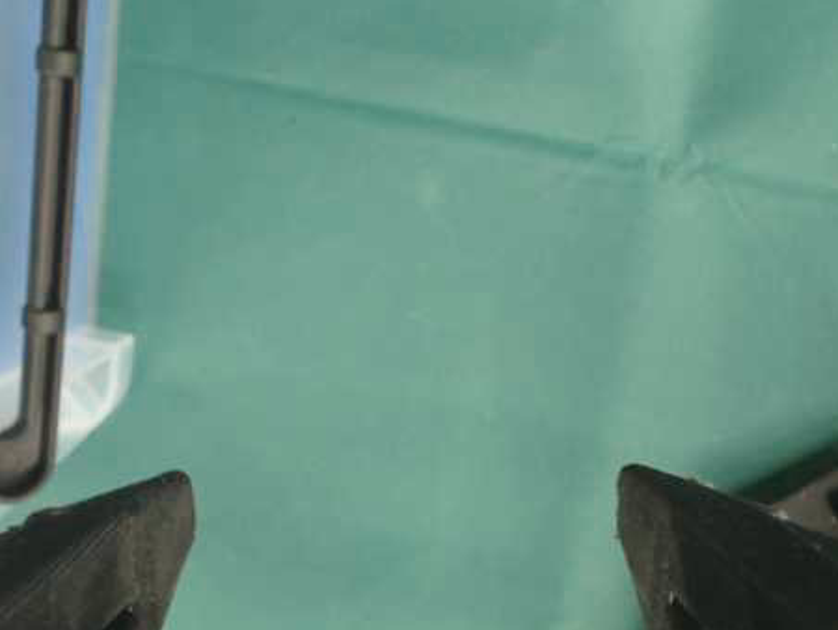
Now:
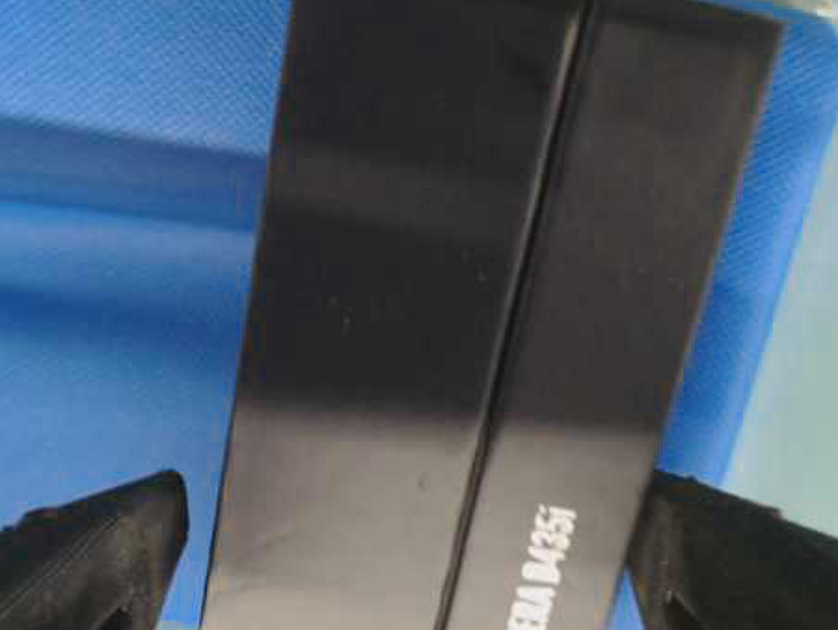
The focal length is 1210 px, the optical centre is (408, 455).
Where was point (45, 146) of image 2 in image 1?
out of view
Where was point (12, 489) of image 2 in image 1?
out of view
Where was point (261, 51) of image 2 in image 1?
out of view
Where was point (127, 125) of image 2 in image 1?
out of view
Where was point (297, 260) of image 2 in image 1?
out of view
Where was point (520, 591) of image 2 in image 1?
out of view
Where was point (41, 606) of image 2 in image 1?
on the gripper
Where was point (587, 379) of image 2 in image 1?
out of view
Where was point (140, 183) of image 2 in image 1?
out of view
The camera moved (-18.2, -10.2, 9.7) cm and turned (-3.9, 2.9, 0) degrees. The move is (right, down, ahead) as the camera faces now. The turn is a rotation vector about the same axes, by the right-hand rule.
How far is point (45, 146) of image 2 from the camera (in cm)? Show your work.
In image 1: out of view, so can't triangulate
Depth by eye ≈ 22.7 cm
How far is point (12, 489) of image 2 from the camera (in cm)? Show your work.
In image 1: out of view, so can't triangulate
Depth by eye ≈ 25.1 cm
